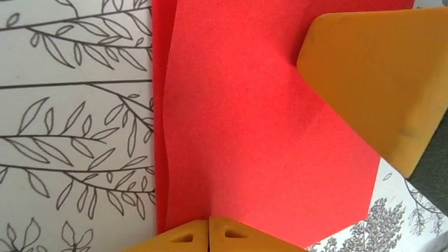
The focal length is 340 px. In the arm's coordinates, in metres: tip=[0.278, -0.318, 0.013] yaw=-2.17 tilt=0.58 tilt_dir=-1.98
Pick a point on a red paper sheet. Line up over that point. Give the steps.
Red paper sheet: at (261, 154)
Spot straight below the gripper: (203, 229)
Offset right in the picture: about 0.019 m
Offset up in the picture: about 0.019 m
Picture right, in the arm's axes = (cos(yaw), sin(yaw)) = (cos(-2.17), sin(-2.17)) = (-0.564, -0.826)
Picture up, in the arm's axes = (-sin(yaw), cos(yaw)) = (0.826, -0.564)
Move = offset right * picture right + offset up * picture up = 0.019 * (-0.564, -0.826) + 0.019 * (0.826, -0.564) = (0.005, -0.026) m
Target = tip + move = (0.278, -0.318) + (0.005, -0.026) = (0.283, -0.344) m
Length of the move = sqrt(0.005^2 + (-0.026)^2) = 0.026 m
Lined up already (within 0.02 m)? 0.026 >= 0.02, so no
